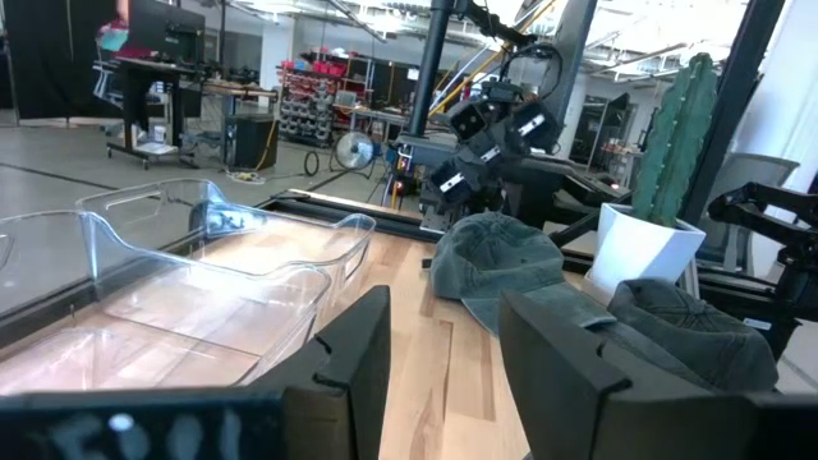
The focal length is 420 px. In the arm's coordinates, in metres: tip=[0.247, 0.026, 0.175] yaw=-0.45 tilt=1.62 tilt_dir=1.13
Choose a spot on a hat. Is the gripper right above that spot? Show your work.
Hat: at (499, 254)
Going straight down, the gripper lands: below the picture
Error right in the picture: about 0.120 m
Error up in the picture: about 0.399 m
Picture right, in the arm's axes = (cos(yaw), sin(yaw)) = (cos(-0.45), sin(-0.45)) = (0.900, -0.435)
Picture up, in the arm's axes = (-sin(yaw), cos(yaw)) = (0.435, 0.900)
Move = error right * picture right + error up * picture up = 0.120 * (0.900, -0.435) + 0.399 * (0.435, 0.900) = (0.282, 0.307) m
New position = tip + move = (0.247, 0.026) + (0.282, 0.307) = (0.529, 0.333) m
Length of the move = sqrt(0.282^2 + 0.307^2) = 0.417 m
Lined up (within 0.02 m)? 0.417 >= 0.02, so no
